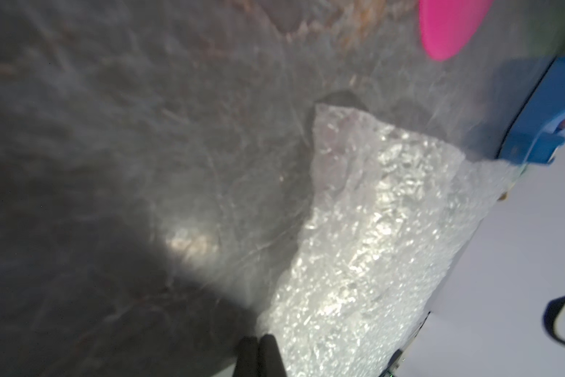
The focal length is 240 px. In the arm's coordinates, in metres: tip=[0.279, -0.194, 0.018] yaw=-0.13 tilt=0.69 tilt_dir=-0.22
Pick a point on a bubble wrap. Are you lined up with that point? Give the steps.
Bubble wrap: pixel (357, 324)
Going straight down, the gripper lands at: (250, 347)
Gap right in the picture ≈ 0.102 m
Gap up in the picture ≈ -0.072 m (measured in the arm's xy plane; from this camera angle, the point appears above the landing spot)
Picture right, in the arm's axes = (cos(yaw), sin(yaw)) = (cos(-0.13), sin(-0.13)) = (0.992, -0.130)
Picture up, in the arm's axes = (-sin(yaw), cos(yaw)) = (0.130, 0.992)
Move = gap right · picture right + gap up · picture up = 0.102 · (0.992, -0.130) + (-0.072) · (0.130, 0.992) = (0.092, -0.085) m
Goal = tip + move = (0.279, -0.194) + (0.092, -0.085) = (0.371, -0.279) m
Length of the move = √(0.092² + (-0.085)²) = 0.125 m
Lined up (within 0.02 m)? 0.125 ≥ 0.02, so no
